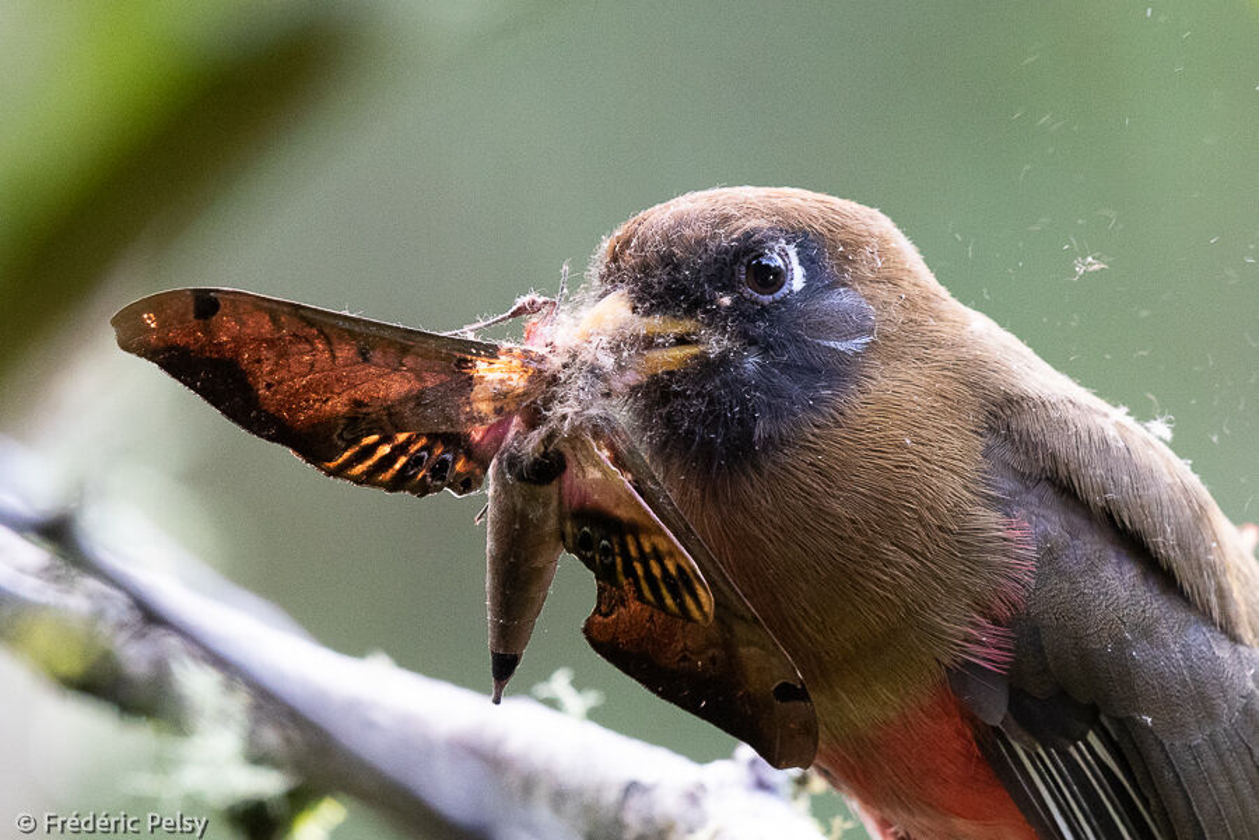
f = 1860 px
If you measured from the camera, how much farther would the point at (1117, 30) be than the moth at (521, 468) in cm?
About 8.9 centimetres.
depth from camera for the point at (20, 94)
(Unit: cm)
About 27.2 centimetres.
I'd like the distance from the camera to the point at (206, 353). (Unit: cm)
About 20.7 centimetres.
Depth to the point at (989, 429), please. (Unit: cm)
About 27.6 centimetres.
